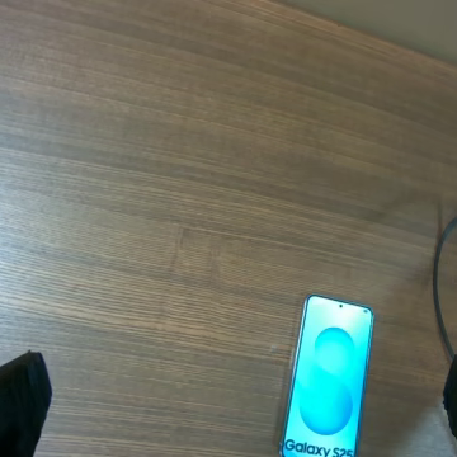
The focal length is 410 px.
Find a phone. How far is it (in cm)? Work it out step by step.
Pixel: (325, 400)
Endpoints: (292, 374), (364, 384)
Size in the image = √((364 - 292)² + (384 - 374)²) = 73 px
Actual size ≈ 7.1 cm
Depth = focal length × actual size / size in the image = 410 × 7.1 / 73 = 39.9 cm
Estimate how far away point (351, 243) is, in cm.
42.5
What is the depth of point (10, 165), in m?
0.36
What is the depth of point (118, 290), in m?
0.36
